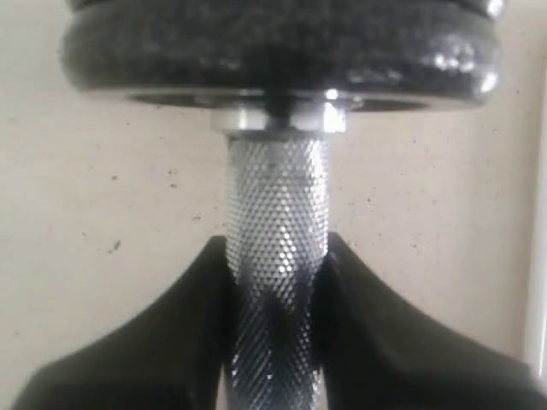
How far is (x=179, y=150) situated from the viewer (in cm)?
15.2

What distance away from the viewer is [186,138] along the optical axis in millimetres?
153

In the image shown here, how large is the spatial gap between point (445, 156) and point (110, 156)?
0.436 ft

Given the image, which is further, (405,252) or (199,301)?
(405,252)

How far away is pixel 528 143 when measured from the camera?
18.9 centimetres

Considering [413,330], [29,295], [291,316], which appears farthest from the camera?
[29,295]

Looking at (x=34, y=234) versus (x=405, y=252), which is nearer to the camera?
(x=34, y=234)

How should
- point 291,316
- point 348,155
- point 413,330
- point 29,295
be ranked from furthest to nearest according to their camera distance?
point 348,155
point 29,295
point 291,316
point 413,330

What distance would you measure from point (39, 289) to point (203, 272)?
0.248 feet

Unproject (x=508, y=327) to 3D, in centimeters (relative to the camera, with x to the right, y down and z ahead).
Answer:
(10.2, 6.1, 18.3)

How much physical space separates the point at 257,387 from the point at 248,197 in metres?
0.044

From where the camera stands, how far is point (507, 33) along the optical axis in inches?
7.34

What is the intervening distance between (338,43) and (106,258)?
4.55 inches

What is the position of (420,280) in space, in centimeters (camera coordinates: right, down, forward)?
(6.1, 3.9, 17.4)

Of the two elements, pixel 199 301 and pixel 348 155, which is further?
pixel 348 155

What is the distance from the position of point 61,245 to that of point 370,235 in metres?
0.113

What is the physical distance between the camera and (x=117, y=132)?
147 mm

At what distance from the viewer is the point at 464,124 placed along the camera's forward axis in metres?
0.181

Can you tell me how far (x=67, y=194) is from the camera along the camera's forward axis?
0.143m

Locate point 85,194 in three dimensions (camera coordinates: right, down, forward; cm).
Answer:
(-6.3, 0.3, 14.4)

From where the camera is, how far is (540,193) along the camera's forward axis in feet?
0.620

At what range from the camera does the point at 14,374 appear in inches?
5.45
